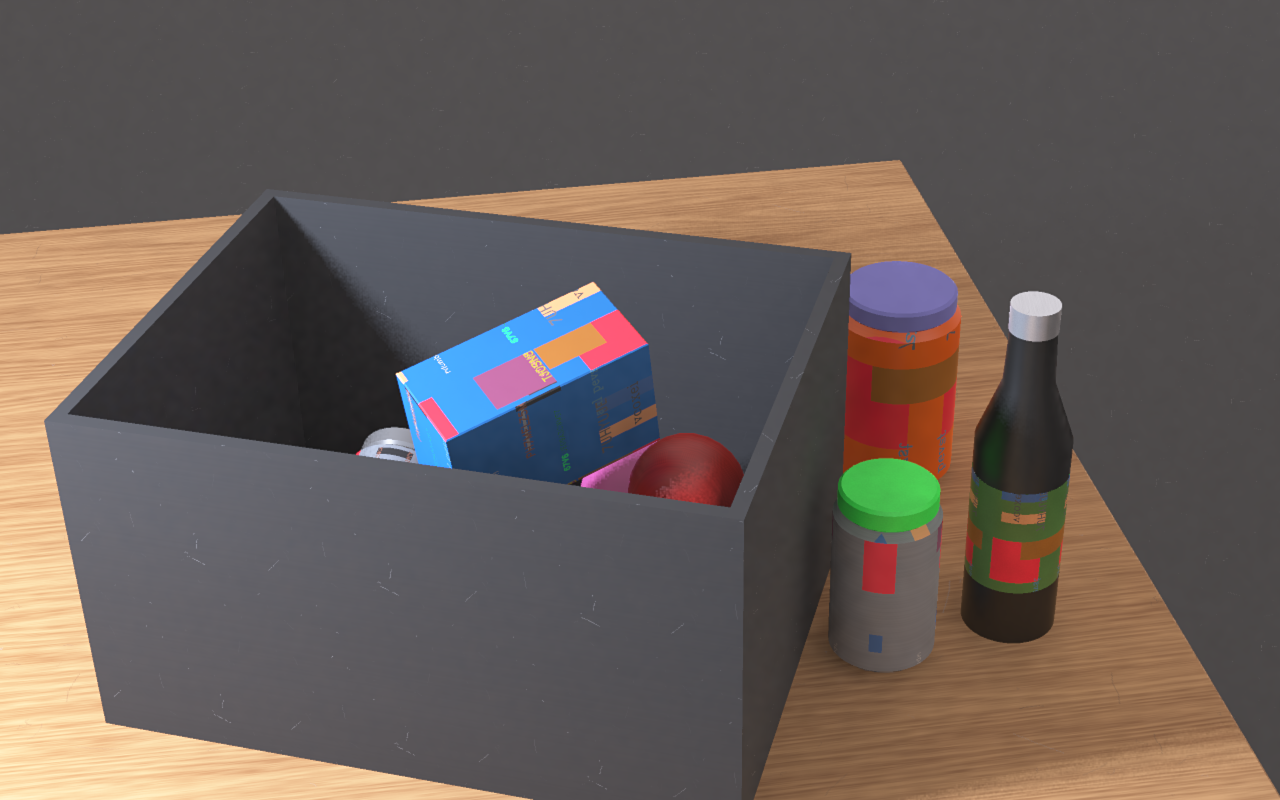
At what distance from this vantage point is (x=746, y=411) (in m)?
1.372

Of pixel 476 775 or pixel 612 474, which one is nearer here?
pixel 476 775

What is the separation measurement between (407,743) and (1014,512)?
392 millimetres

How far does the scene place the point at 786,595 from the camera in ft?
4.003

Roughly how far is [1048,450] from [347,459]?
42.4cm

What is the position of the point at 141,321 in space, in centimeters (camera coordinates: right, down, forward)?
(-30.0, -4.7, 124.3)

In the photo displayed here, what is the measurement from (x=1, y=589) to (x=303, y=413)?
239mm

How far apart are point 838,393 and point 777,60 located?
283.2cm

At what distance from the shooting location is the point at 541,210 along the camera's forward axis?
6.064 ft

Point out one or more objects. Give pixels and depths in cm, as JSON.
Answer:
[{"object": "bottle", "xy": [1019, 485], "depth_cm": 125.1}]

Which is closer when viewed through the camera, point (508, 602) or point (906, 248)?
point (508, 602)

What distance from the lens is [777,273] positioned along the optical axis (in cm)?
131.1

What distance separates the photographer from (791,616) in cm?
124.9

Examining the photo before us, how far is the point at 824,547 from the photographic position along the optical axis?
1.348 metres

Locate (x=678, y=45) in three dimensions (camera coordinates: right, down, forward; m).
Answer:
(0.077, -0.712, 4.146)

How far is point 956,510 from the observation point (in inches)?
56.71

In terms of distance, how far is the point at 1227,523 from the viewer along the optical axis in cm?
271.5

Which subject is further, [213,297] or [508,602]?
[213,297]
